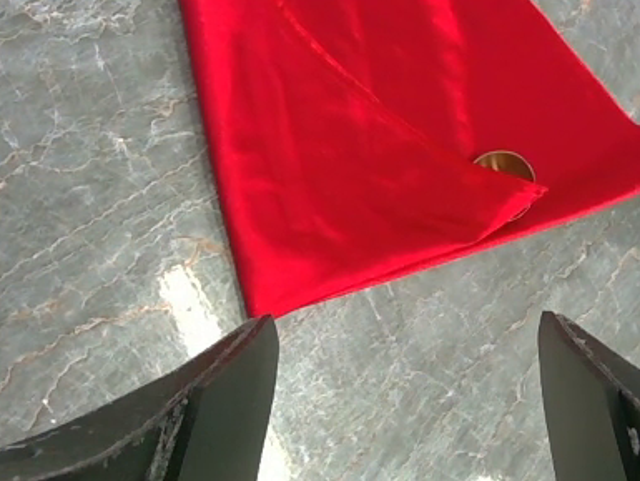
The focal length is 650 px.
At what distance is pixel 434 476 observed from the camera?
16.38 inches

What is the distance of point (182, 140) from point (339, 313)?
0.13 meters

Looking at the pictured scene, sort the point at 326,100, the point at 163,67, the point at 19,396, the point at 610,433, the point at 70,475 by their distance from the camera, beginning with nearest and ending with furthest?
the point at 70,475 → the point at 610,433 → the point at 19,396 → the point at 163,67 → the point at 326,100

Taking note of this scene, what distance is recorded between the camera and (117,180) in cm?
33.0

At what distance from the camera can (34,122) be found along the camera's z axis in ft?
1.03

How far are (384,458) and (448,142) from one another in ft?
0.68

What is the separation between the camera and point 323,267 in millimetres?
373

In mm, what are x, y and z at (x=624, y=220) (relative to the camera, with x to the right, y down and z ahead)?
(257, -17, 524)

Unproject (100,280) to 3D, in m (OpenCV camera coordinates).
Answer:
(-0.103, 0.019, 0.325)

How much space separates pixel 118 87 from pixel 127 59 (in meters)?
0.01

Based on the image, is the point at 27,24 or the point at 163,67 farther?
the point at 163,67

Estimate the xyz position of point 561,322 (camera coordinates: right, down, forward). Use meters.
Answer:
(0.049, 0.017, 0.129)

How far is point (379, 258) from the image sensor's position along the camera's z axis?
0.39 m

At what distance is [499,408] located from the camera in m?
0.45

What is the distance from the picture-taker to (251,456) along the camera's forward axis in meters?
0.13

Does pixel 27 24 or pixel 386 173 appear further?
pixel 386 173

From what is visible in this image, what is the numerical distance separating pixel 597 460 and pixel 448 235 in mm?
314

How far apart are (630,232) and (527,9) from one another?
208 mm

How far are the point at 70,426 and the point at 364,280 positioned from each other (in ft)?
0.98

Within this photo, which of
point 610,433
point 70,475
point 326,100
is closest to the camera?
point 70,475

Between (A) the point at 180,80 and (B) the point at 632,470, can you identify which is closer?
(B) the point at 632,470

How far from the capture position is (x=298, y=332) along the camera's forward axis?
14.71 inches

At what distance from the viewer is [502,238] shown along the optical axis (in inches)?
17.20
